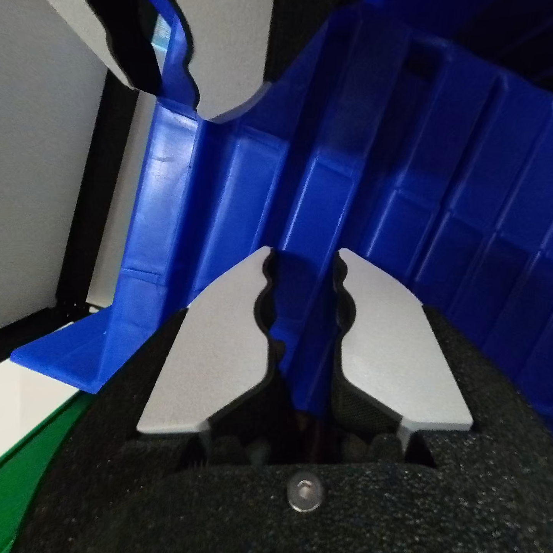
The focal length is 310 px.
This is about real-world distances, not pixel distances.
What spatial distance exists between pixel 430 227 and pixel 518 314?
0.222 ft

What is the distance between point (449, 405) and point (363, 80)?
0.13 meters

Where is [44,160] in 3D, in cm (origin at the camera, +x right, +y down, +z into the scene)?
(-36.4, -18.7, 53.9)

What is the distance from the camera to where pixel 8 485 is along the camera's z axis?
5.50 inches

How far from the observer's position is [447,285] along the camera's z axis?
0.15 meters

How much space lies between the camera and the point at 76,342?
7.35 inches

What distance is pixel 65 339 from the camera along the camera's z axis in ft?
0.61

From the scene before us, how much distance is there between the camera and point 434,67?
0.13 metres

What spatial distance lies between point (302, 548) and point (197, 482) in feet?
0.06

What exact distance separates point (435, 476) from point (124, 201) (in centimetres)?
72.6

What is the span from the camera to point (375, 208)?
0.14 meters

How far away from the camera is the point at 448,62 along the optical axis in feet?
0.41

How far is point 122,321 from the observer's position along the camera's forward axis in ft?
0.52

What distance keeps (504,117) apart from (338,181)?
0.08m

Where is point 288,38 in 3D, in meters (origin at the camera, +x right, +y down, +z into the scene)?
(0.004, -0.058, 0.075)

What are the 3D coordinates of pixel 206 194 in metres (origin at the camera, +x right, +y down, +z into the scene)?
(-0.030, -0.038, 0.146)

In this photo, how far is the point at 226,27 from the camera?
79mm

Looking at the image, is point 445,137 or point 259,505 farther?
point 445,137

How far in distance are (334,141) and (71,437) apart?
0.13 m
